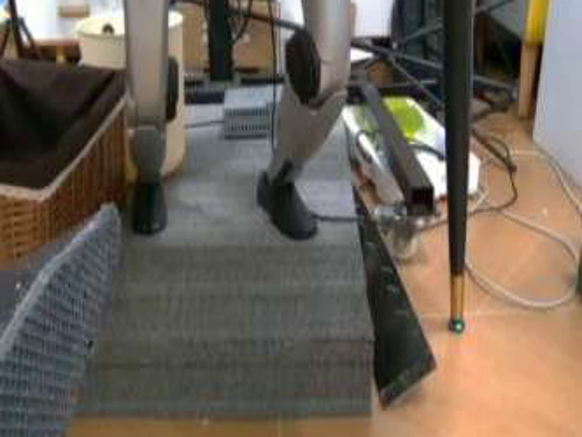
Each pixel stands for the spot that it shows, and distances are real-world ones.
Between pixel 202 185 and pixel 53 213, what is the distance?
0.451 m

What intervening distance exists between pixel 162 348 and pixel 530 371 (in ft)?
2.139

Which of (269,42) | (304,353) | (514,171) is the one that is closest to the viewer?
(304,353)

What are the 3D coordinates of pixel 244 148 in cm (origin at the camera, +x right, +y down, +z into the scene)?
(-12.6, -14.5, 153.1)

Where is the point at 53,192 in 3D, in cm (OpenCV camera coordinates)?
(-38.7, -3.3, 92.6)

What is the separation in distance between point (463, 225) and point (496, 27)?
5.040ft

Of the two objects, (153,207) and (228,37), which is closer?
(153,207)

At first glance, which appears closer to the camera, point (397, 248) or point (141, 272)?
point (141, 272)

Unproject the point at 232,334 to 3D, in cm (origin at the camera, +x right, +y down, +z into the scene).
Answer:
(-9.7, 14.1, 93.5)

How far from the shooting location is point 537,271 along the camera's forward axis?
125.6cm

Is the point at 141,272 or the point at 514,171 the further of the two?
the point at 514,171

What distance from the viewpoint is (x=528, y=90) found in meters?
2.011

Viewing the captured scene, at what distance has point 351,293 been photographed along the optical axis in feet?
3.293

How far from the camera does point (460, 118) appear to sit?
0.896 meters

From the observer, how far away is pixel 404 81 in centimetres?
209.3

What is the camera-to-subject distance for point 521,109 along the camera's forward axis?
2013mm

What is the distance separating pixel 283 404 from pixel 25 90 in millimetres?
792

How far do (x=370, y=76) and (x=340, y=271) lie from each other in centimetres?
124.5

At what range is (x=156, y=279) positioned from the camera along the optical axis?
106.1cm

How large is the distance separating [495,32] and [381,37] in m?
0.489

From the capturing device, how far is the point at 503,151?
1.779 m

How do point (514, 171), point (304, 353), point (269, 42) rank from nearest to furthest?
point (304, 353) → point (514, 171) → point (269, 42)

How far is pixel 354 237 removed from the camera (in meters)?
1.150
